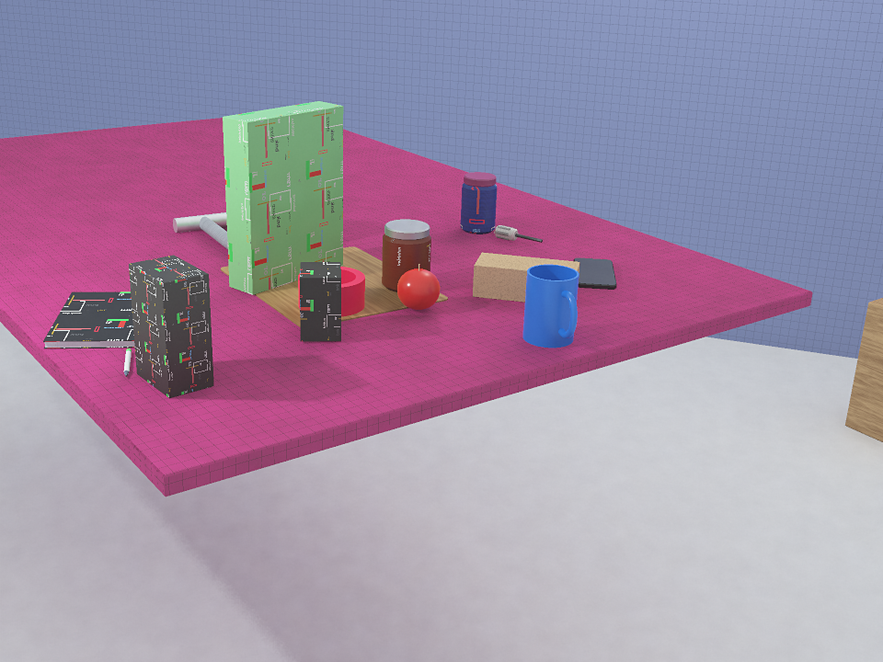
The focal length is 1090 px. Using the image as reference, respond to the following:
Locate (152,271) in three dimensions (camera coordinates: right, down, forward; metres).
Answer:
(-0.364, -0.075, 1.378)

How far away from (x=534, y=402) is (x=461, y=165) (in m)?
1.081

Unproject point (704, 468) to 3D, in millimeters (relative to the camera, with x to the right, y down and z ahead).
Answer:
(745, 390, 3104)

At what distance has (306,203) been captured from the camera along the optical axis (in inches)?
70.67

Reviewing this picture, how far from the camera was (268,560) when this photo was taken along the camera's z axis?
260.6cm

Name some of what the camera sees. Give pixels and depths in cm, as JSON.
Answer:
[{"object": "phone", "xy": [596, 274], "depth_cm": 189.3}, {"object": "box", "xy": [282, 192], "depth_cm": 174.6}]

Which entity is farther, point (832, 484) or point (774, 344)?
point (774, 344)

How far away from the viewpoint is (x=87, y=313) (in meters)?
1.629

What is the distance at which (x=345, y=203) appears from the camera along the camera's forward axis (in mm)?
2292

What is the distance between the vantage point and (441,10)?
12.872ft

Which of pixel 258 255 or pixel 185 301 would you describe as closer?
pixel 185 301

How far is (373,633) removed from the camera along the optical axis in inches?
93.01

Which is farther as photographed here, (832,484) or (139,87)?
(139,87)

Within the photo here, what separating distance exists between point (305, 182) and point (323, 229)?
0.096 metres

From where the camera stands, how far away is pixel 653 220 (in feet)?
12.960

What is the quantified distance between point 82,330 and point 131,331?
70mm

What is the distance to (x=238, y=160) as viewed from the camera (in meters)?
1.687

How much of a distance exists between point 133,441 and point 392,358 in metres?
0.400
